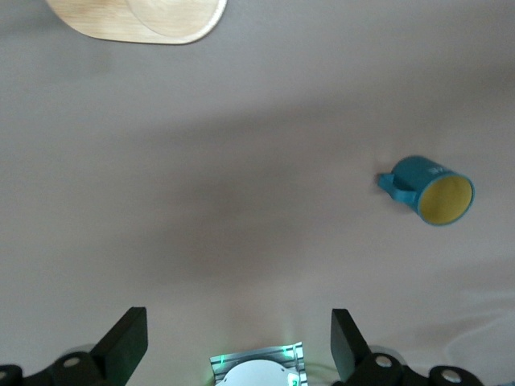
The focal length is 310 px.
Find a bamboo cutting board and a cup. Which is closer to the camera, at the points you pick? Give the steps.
Bamboo cutting board: pixel (163, 22), depth ≈ 38.9 cm
Cup: pixel (442, 205), depth ≈ 45.8 cm
Compare the depths: 38.9 < 45.8
Closer to the camera: bamboo cutting board
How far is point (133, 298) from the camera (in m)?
0.57
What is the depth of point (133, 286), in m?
0.56
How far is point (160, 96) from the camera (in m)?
0.43
